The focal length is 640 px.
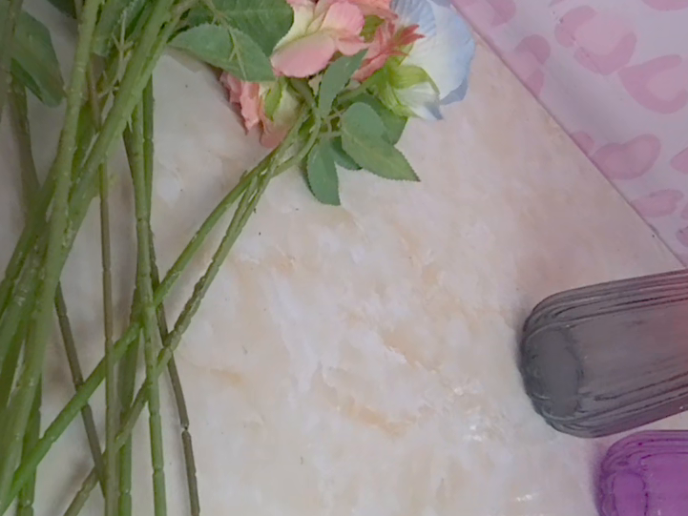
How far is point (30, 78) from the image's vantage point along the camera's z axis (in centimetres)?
25.5

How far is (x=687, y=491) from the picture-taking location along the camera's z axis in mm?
479

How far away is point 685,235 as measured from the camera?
784 mm

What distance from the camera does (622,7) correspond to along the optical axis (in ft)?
1.951

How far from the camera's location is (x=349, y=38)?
349 mm

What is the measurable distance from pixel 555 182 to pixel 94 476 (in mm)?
486

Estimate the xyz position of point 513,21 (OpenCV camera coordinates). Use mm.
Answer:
(143, -186, 615)

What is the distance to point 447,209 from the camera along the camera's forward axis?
477mm

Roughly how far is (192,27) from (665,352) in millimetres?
331

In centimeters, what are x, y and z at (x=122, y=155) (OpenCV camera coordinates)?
(-10.5, -4.3, 30.3)

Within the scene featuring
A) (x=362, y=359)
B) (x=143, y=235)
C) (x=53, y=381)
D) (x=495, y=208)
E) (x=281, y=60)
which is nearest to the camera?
(x=53, y=381)

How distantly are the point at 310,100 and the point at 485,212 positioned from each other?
20.4 centimetres

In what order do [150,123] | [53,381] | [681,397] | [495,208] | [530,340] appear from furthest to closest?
[495,208] → [530,340] → [681,397] → [150,123] → [53,381]

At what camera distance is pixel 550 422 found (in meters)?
0.478

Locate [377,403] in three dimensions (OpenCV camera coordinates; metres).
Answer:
(0.018, 0.081, 0.369)

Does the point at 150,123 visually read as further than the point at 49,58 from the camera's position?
Yes

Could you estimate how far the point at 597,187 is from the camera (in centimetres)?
66.8

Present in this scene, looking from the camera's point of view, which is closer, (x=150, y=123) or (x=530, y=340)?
(x=150, y=123)

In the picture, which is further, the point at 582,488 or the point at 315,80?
the point at 582,488

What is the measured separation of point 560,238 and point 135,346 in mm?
423

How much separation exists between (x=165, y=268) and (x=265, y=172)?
0.076m

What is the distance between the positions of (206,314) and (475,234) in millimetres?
251

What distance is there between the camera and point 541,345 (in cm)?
47.1
